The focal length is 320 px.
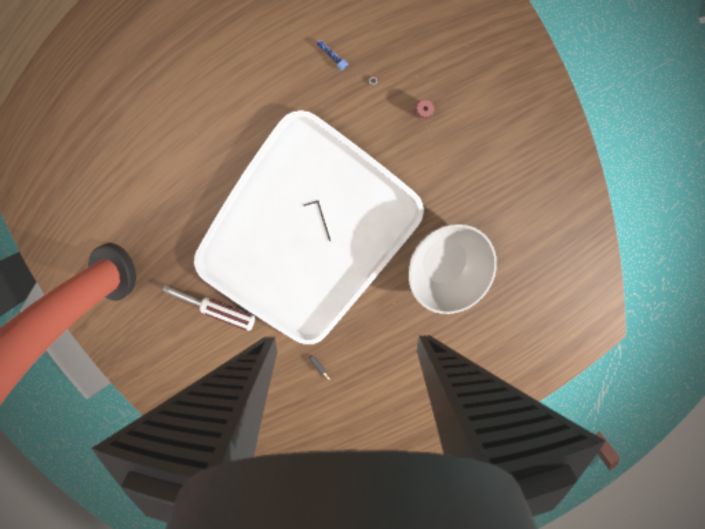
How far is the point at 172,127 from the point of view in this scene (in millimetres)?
345

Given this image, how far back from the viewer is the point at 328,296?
432mm

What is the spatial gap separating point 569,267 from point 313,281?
1.359 ft

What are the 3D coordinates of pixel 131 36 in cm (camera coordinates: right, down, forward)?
(-31.3, -32.3, 29.0)

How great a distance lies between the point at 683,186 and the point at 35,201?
2752mm

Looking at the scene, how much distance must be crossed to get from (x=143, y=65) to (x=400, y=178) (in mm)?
390

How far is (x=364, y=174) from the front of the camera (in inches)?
14.97

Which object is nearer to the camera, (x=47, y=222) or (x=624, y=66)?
(x=47, y=222)

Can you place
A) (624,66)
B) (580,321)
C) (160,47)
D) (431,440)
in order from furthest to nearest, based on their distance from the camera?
(624,66) → (431,440) → (580,321) → (160,47)

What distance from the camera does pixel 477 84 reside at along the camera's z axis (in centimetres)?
34.9

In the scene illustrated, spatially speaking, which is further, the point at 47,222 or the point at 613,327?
the point at 613,327

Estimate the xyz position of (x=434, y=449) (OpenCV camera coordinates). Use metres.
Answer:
(0.169, 0.382, 0.565)

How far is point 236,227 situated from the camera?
393 millimetres

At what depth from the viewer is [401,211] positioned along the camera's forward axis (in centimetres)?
39.8

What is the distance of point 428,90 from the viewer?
0.351 metres

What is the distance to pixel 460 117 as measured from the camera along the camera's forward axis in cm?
36.4

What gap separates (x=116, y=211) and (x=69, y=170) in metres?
0.123
